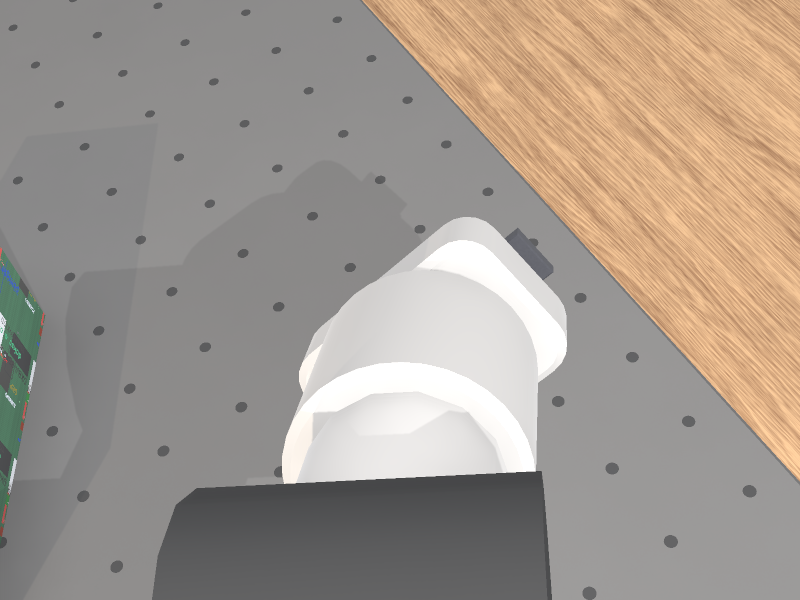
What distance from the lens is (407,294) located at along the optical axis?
375 mm

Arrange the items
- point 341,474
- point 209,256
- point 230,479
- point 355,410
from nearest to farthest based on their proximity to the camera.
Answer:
1. point 341,474
2. point 355,410
3. point 230,479
4. point 209,256

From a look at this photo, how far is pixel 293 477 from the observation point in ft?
1.14

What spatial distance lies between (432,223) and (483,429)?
0.30 m

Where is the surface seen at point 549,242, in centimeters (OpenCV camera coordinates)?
(7.3, -2.8, 60.9)

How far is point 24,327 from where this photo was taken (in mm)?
598

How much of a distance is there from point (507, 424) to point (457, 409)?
0.01m

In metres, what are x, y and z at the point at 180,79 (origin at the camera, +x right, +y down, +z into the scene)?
(-0.126, -0.127, 0.712)

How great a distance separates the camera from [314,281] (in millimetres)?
615

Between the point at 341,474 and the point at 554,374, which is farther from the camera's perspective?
the point at 554,374

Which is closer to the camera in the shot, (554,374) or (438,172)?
(554,374)

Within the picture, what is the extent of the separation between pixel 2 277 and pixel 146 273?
0.257 feet

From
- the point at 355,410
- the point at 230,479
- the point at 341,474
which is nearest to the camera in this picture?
the point at 341,474

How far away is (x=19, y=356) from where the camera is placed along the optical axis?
58.9 centimetres

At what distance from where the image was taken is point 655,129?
147.4 cm

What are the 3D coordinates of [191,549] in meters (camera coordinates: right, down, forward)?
(-0.044, 0.052, 0.260)

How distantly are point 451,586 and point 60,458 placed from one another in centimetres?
36.9

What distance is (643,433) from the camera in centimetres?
54.2

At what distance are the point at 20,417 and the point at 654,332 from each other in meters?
0.30

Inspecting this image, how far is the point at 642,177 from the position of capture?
1.44m

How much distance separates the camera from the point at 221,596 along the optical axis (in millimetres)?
252

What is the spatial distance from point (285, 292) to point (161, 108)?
157 mm

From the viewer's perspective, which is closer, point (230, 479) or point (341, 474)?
point (341, 474)
